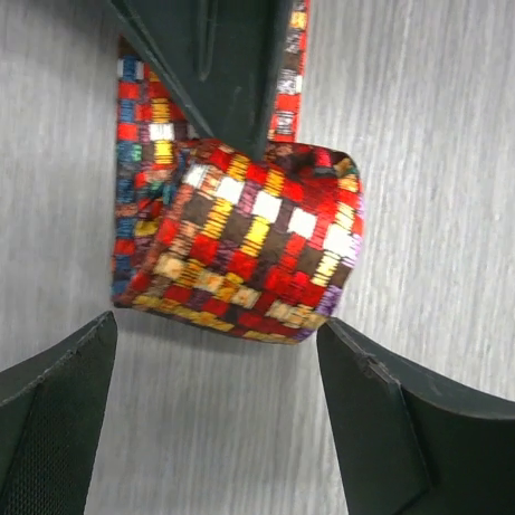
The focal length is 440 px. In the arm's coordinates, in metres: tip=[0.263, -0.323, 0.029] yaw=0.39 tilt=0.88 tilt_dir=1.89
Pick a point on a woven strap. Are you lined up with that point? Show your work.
Woven strap: pixel (238, 246)
Going straight down, the gripper lands at: (221, 324)
Error right in the image ≈ 0.002 m
Error up in the image ≈ 0.025 m
Image right, in the arm's axes = (cos(yaw), sin(yaw)) = (cos(0.39), sin(0.39)) = (0.925, 0.380)
Image up, in the arm's axes = (-sin(yaw), cos(yaw)) = (-0.380, 0.925)
Move = error right * image right + error up * image up = 0.002 * (0.925, 0.380) + 0.025 * (-0.380, 0.925) = (-0.008, 0.024) m
Target = tip + move = (0.263, -0.323) + (-0.008, 0.024) = (0.255, -0.299) m
Distance to move = sqrt((-0.008)^2 + 0.024^2) = 0.025 m
Lined up (within 0.02 m)? 0.025 >= 0.02, so no
